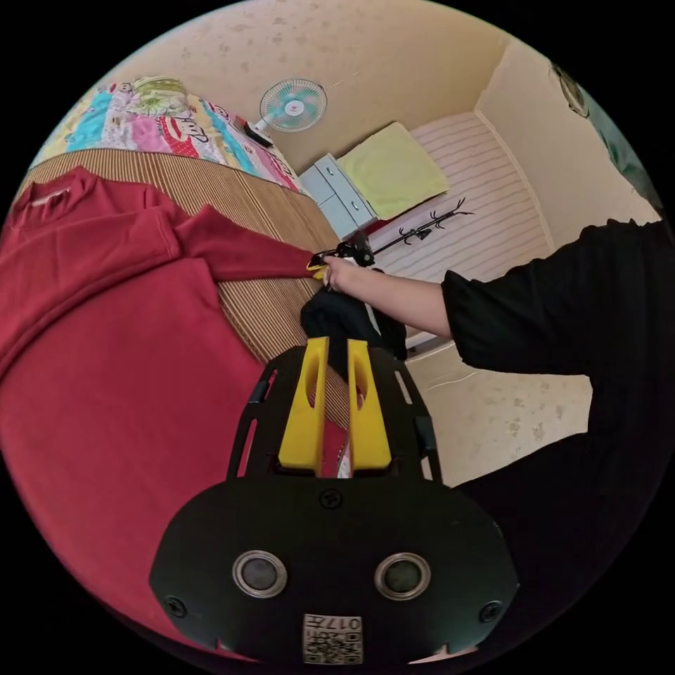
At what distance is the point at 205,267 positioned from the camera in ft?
0.913

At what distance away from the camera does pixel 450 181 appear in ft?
5.992

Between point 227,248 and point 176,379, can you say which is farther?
point 227,248

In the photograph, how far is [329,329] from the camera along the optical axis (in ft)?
1.657

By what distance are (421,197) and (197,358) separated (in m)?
2.603

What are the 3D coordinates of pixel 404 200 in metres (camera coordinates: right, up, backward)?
(0.739, 1.679, -1.887)

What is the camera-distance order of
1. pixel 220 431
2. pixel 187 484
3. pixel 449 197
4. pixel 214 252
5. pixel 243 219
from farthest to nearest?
pixel 449 197 > pixel 243 219 > pixel 214 252 > pixel 220 431 > pixel 187 484

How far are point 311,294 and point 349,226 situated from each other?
184.1cm

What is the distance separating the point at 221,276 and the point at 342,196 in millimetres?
2207

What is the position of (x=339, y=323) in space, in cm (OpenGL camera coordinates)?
(-0.5, 5.7, -50.9)

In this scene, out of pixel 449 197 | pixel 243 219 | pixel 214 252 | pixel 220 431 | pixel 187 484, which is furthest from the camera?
pixel 449 197

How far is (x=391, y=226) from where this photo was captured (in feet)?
7.255

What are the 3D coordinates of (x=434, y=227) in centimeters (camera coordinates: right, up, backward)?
(119.5, 151.1, -213.0)

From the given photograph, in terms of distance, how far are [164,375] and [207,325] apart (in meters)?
0.101

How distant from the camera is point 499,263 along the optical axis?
2145 millimetres

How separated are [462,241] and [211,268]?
9.460 ft

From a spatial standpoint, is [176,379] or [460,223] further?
[460,223]

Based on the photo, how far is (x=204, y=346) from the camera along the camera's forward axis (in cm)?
23.8

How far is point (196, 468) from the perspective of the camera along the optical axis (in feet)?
0.531

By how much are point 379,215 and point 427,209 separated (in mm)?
664

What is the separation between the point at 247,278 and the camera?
0.381 metres

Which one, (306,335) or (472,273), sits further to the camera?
(472,273)

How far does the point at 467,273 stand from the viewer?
2316 mm
